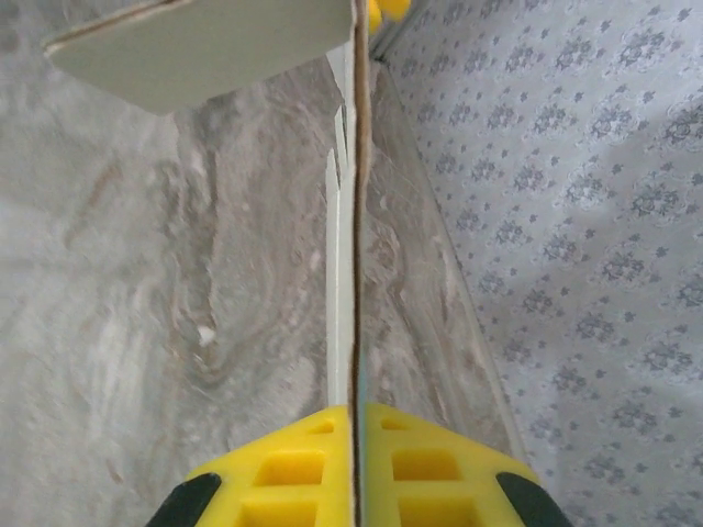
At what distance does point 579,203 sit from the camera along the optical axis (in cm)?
57.9

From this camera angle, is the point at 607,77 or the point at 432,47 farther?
the point at 432,47

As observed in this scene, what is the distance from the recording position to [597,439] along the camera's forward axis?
564 mm

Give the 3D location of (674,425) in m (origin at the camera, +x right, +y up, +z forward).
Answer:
(0.374, -0.188, 0.493)

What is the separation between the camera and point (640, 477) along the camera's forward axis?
52.2cm

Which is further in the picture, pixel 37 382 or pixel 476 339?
pixel 476 339

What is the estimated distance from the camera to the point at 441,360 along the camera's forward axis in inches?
24.48

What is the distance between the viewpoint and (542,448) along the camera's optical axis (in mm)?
629

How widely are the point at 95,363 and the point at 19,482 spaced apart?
0.339 ft

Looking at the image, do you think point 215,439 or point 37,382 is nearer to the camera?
point 37,382

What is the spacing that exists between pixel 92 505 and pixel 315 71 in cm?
68.7

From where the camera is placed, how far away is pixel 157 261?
471 millimetres

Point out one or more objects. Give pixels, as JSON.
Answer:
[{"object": "card", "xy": [358, 214]}]

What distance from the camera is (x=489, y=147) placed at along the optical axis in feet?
2.289

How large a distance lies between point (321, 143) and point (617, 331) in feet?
1.633

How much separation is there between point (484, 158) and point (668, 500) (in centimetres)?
51.9

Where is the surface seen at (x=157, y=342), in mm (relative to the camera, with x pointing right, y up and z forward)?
(-200, -80, 437)

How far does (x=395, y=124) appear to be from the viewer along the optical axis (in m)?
0.811
